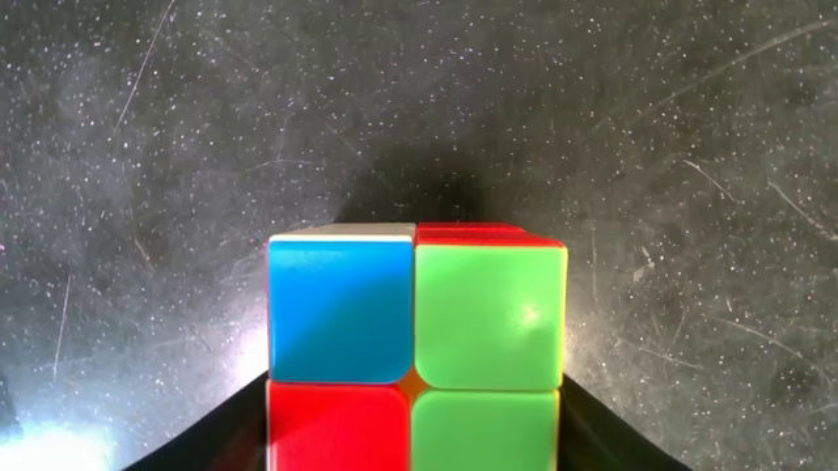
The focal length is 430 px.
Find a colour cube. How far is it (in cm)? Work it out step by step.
Location: (417, 309)
Edges: (270, 347), (562, 347)
Span in pixels = 562 - 270 = 292 px
Physical span ~ 5.1 cm
Distance from the camera = focal length * physical span / span in pixels = 430 * 5.1 / 292 = 7.5 cm
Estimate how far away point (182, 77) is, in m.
0.121
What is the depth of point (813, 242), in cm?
11.8
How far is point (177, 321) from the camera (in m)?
0.126
